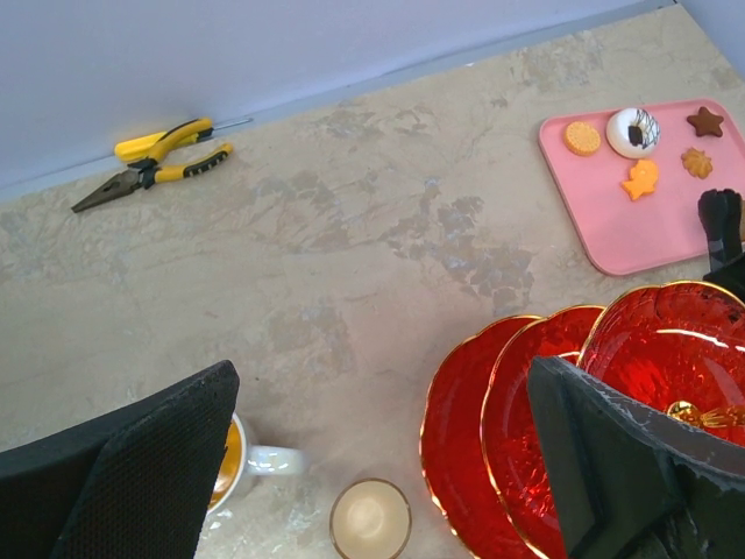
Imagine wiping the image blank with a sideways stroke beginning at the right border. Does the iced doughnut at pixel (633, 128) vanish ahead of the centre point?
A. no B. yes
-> B
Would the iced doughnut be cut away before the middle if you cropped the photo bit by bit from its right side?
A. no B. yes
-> B
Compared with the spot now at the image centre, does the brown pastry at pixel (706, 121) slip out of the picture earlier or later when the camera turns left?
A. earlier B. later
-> A
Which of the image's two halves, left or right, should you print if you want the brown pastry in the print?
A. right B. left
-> A
